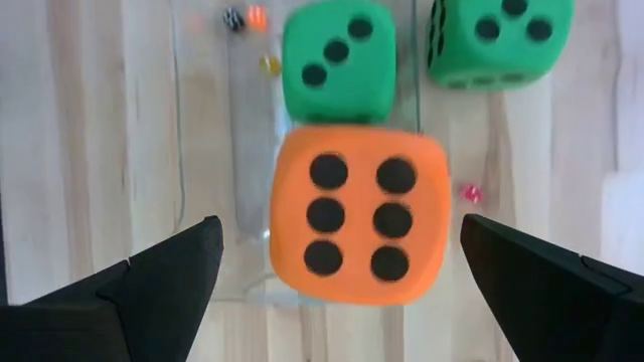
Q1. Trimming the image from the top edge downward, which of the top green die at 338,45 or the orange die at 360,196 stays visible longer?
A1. The orange die.

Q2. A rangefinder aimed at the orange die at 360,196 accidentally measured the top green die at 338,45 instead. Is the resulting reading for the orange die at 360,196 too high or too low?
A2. Too high.

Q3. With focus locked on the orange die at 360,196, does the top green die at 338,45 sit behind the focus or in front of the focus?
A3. Behind the focus.

